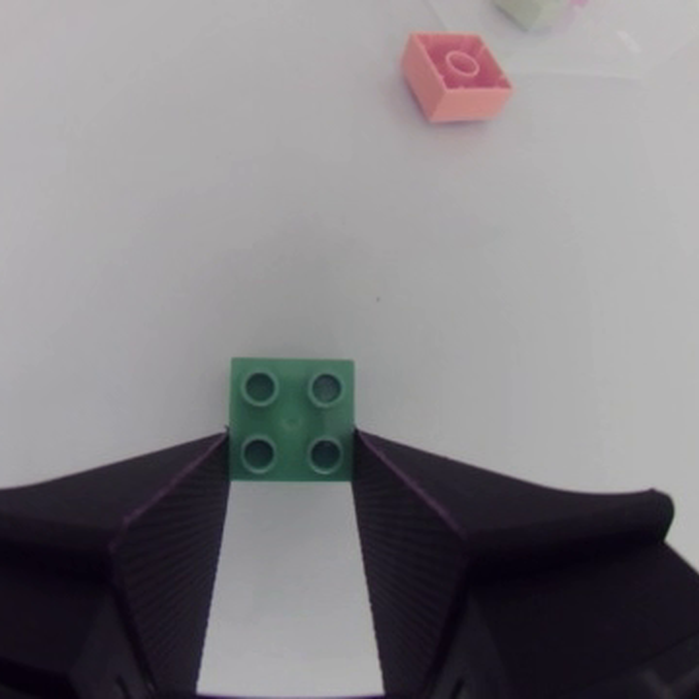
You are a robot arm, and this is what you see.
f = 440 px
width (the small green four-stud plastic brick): 3.0 cm
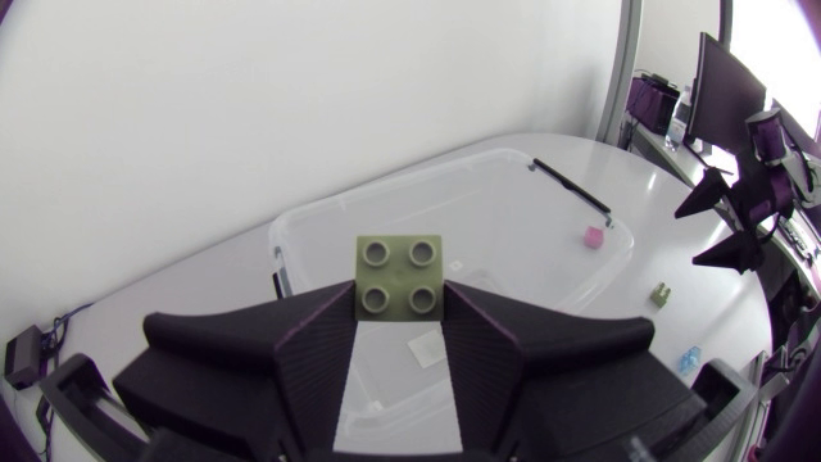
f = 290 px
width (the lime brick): 3.0 cm
